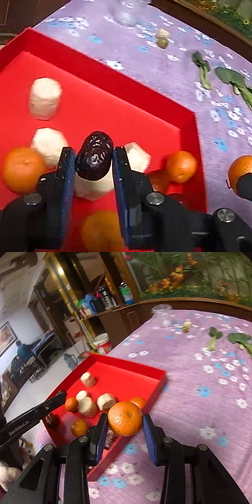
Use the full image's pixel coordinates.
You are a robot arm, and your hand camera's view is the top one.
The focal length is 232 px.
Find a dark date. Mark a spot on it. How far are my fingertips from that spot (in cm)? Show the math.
Where the fingertips would meet: at (93, 153), depth ≈ 13.1 cm
Dark date: at (94, 155), depth ≈ 11.8 cm
Ahead = object depth - fingertip depth = 11.8 - 13.1 = -1.3 cm
Right of the fingertips ≈ 0.0 cm
Down from the fingertips ≈ -0.2 cm
Total distance = √(ahead² + right² + down²) = √((-1.3)² + 0.0² + (-0.2)²) = 1.3 cm
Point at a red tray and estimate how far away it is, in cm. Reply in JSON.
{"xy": [35, 43], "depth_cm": 26.7}
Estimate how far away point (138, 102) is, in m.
0.283
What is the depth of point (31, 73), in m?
0.253
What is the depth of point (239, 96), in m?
0.462
